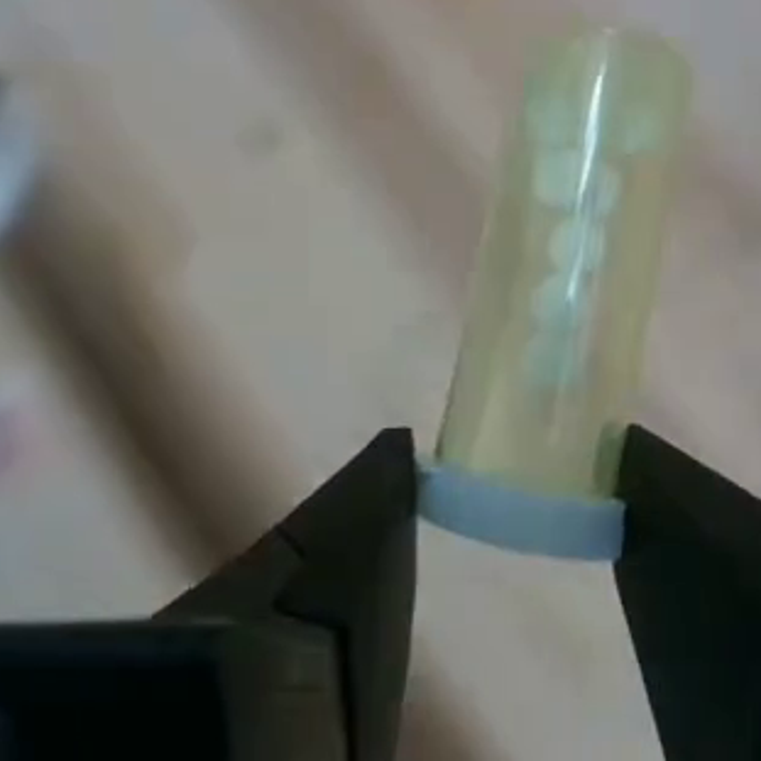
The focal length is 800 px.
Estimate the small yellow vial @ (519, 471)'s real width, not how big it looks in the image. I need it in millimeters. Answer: 23mm
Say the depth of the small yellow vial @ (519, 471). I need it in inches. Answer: It's 3.7in away.
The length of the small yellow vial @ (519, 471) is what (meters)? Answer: I make the small yellow vial @ (519, 471) about 0.064m.
